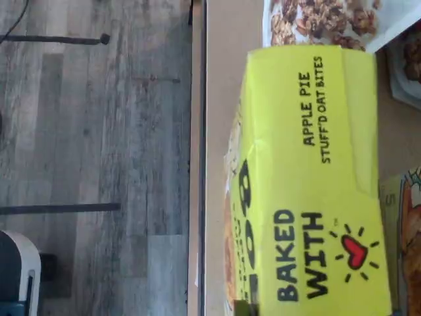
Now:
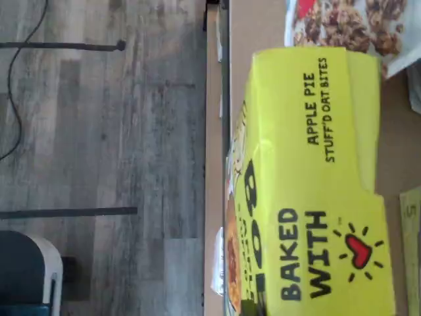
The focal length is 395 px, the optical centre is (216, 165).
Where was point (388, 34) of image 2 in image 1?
[365, 11]
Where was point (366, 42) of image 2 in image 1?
[342, 21]
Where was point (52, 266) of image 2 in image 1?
[30, 263]
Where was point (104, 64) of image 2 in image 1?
[87, 58]
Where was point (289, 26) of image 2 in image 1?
[266, 9]
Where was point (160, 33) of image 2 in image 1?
[145, 27]
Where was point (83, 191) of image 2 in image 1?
[64, 187]
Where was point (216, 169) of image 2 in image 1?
hidden
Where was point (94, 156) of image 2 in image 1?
[76, 151]
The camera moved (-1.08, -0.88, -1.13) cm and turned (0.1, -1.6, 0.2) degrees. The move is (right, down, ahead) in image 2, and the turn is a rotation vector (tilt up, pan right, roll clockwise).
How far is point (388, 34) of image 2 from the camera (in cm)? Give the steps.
In image 1: (365, 11)
Lens distortion: small
With the camera's turn undone = (365, 11) rotated by (-0.1, 1.6, -0.2) degrees = (377, 10)
Shift in y = 10 − 34 = -24 px
Pixels from centre = 10 − 165 = -155 px
Depth = (focal length × move down − pixels from centre × move ahead) / shift = (395 × (-0.88) − (-155) × (-1.13)) / (-24) = (-347.6 − 175.15) / (-24) = -522.75 / (-24) = 21.8 cm
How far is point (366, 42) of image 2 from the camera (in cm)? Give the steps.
In image 1: (342, 21)
Lens distortion: small
With the camera's turn undone = (342, 21) rotated by (-0.1, 1.6, -0.2) degrees = (354, 20)
Shift in y = 20 − 42 = -22 px
Pixels from centre = 20 − 165 = -145 px
Depth = (focal length × move down − pixels from centre × move ahead) / shift = (395 × (-0.88) − (-145) × (-1.13)) / (-22) = (-347.6 − 163.85) / (-22) = -511.45 / (-22) = 23.2 cm
